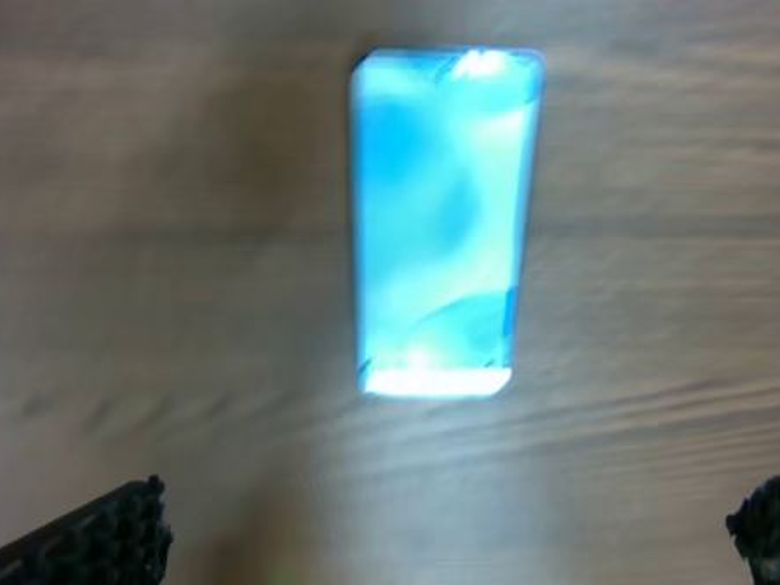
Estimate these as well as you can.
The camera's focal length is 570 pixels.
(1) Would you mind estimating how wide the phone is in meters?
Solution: 0.076 metres.
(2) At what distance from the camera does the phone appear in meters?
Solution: 0.228 metres.
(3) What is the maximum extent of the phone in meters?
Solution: 0.163 metres.
